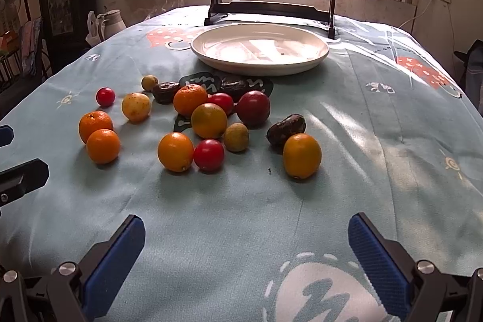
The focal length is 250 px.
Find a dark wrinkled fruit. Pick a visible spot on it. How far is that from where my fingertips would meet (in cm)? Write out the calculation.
Where the fingertips would meet: pixel (249, 213), depth ≈ 12.9 cm
Dark wrinkled fruit: pixel (293, 124), depth ≈ 23.5 cm
Forward = object depth - fingertip depth = 23.5 - 12.9 = 10.6 cm
Right of the fingertips ≈ 4.4 cm
Down from the fingertips ≈ -5.7 cm
Total distance = √(forward² + right² + down²) = √(10.6² + 4.4² + (-5.7)²) = 12.8 cm
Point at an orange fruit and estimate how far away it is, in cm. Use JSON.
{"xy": [103, 144], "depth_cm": 22.7}
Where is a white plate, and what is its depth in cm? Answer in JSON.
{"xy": [245, 49], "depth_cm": 46.4}
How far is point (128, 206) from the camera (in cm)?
19.9
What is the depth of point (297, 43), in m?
0.488
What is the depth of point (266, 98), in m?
0.277
